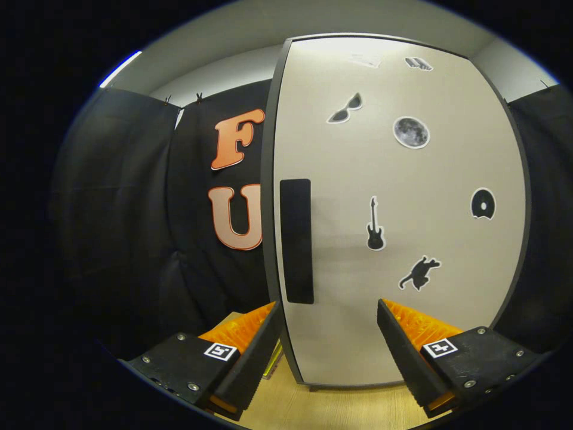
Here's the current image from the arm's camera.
distance from camera to pixel (x=406, y=152)? Use centimeters. A rough figure will do. 16cm
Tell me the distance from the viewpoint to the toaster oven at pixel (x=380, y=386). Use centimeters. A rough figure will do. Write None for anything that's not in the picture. None
Find a disc and give the pixel. Write None for anything that's not in the picture. (x=483, y=203)
At which pixel can you see the shoe cabinet door, and how far away, in centimeters? Write None for anything that's not in the picture. (x=399, y=209), 17cm
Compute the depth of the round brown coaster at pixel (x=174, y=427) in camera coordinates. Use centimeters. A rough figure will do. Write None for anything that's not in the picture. None
Looking at this photo, what's the depth of pixel (x=396, y=337)? Use centimeters. A rough figure will do. 8cm
Give a pixel on a long black handle, and its distance along the optical axis in centimeters. Write None for anything that's not in the picture. (x=296, y=240), 17cm
